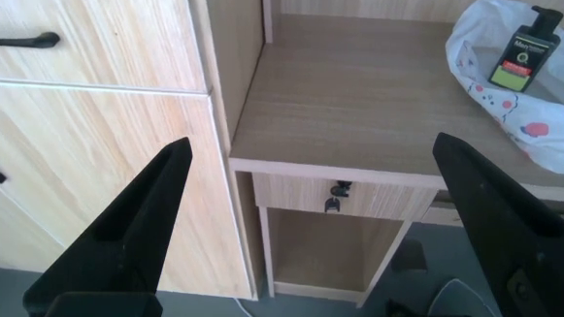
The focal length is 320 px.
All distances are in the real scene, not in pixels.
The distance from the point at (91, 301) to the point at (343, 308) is 106.5 cm.
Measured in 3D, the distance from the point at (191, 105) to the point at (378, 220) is 59.6 cm.
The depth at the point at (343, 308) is 100.0 cm.
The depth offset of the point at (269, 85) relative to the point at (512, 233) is 49.7 cm.
